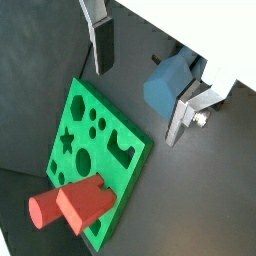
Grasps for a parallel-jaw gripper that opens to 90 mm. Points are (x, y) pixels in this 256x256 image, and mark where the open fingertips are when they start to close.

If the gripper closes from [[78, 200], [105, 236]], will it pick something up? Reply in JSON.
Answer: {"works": false, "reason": "finger_hits_object"}

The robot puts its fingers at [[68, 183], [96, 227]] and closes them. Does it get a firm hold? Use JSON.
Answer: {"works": true}

